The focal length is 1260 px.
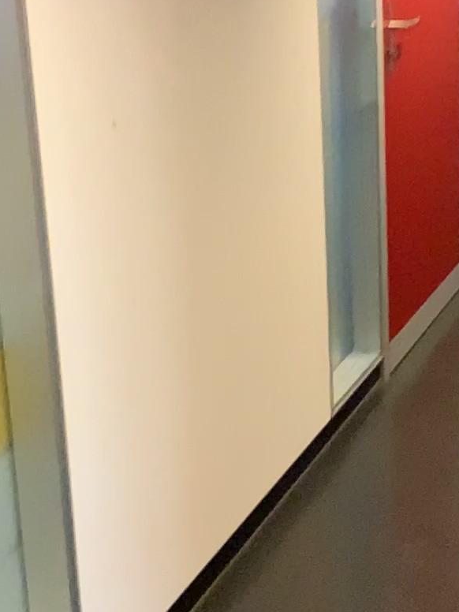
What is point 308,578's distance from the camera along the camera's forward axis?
2789mm

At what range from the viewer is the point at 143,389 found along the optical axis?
2.33 metres

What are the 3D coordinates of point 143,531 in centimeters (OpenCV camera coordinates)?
(-16, 42, 239)

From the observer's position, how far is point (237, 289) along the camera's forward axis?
9.04 feet

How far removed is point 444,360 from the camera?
4.00 m

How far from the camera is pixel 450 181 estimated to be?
4.39 meters

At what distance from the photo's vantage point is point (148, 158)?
2264mm

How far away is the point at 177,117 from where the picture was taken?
7.79 feet

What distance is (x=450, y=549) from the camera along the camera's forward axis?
286cm

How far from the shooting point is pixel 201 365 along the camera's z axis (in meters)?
2.59
